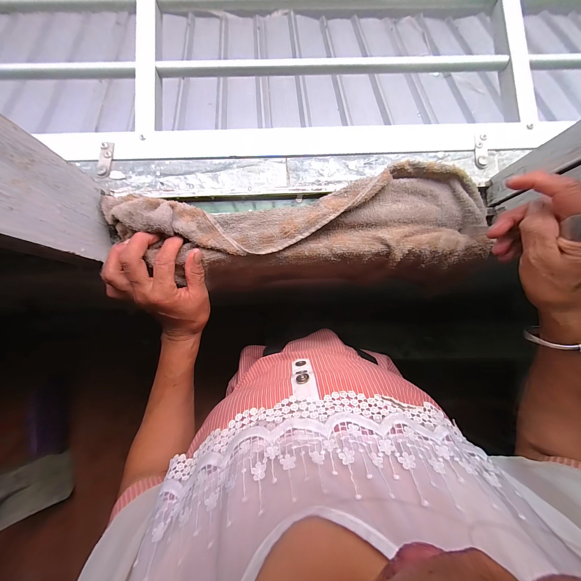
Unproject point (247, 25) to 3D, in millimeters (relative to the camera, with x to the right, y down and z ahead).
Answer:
(-276, -1703, 1630)

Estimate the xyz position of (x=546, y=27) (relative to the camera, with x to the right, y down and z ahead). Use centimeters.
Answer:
(37.5, -38.5, 37.1)

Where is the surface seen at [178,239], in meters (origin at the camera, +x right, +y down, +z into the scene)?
(-0.137, -0.062, 0.308)

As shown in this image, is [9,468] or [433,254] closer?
[433,254]

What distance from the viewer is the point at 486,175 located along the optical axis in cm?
35.0

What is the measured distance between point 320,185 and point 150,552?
0.40m

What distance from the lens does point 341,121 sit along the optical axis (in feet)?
4.33

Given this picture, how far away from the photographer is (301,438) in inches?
8.47

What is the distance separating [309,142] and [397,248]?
0.26 metres

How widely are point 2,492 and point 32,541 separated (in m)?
0.25

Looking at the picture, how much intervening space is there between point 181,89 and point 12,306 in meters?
1.37

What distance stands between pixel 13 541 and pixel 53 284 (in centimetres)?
107.5

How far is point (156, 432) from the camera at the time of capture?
1.094 feet

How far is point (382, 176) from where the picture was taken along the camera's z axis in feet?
1.05

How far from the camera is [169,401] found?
13.42 inches

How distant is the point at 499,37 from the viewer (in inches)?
15.35

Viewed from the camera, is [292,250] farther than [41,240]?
Yes

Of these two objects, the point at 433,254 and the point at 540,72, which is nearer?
the point at 433,254

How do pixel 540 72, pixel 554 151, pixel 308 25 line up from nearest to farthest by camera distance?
pixel 554 151
pixel 540 72
pixel 308 25

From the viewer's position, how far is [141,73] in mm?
357

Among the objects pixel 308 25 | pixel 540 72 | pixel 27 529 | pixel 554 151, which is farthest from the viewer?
pixel 308 25

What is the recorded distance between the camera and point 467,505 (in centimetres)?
16.8

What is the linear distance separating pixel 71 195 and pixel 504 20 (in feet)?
2.11
